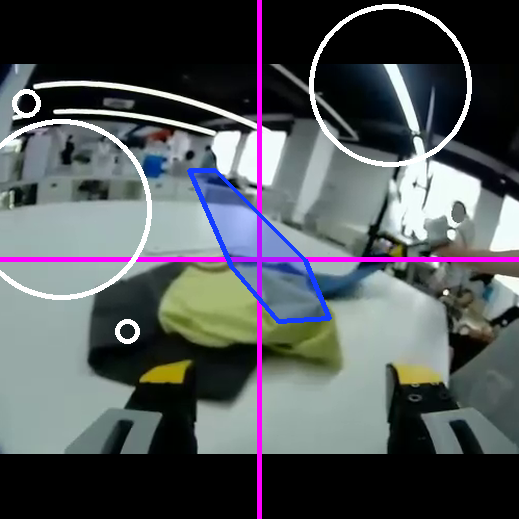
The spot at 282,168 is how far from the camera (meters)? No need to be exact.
4.6
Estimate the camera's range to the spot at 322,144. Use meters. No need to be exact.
4.2
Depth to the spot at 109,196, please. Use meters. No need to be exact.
3.8
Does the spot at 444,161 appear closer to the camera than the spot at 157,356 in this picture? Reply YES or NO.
NO
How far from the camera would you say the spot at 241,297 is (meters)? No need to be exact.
0.3
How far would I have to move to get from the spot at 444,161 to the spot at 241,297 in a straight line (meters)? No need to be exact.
4.9
